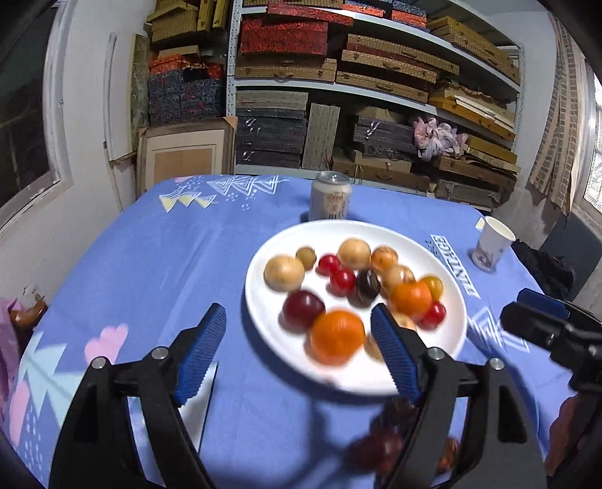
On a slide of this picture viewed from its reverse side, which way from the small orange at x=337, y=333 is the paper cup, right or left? Left
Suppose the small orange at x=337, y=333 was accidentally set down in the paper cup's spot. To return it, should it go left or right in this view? Left
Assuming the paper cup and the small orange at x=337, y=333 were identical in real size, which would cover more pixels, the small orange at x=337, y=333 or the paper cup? The small orange
